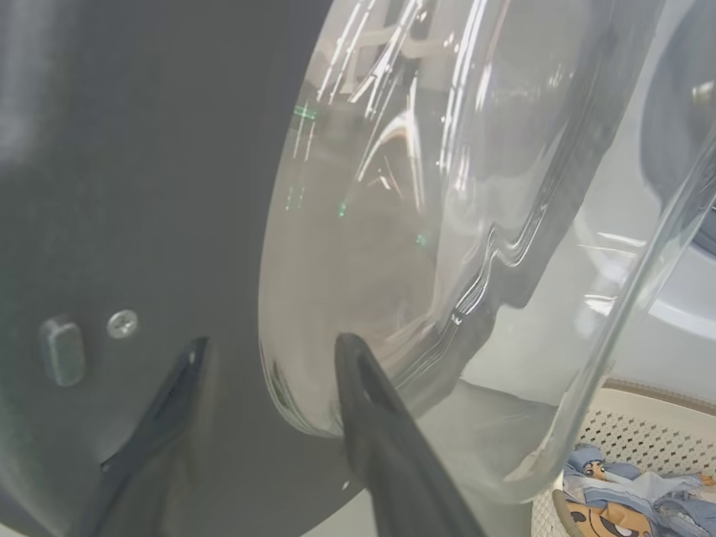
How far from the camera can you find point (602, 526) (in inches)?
20.51

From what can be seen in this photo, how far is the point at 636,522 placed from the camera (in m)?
0.540

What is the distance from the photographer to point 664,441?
1.997ft

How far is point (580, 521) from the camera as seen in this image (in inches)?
20.71

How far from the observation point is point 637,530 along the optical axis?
53.0 cm
